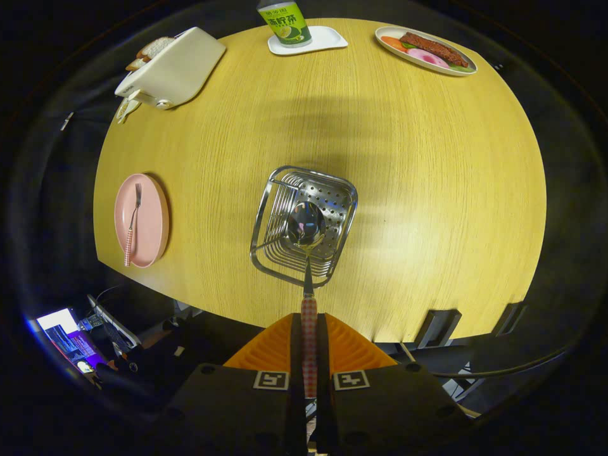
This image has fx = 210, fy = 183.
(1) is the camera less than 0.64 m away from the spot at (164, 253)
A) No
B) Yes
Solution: B)
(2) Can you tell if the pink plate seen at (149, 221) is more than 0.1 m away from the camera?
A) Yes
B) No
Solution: A)
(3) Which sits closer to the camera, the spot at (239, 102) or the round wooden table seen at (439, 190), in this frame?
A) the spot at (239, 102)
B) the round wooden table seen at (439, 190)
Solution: B)
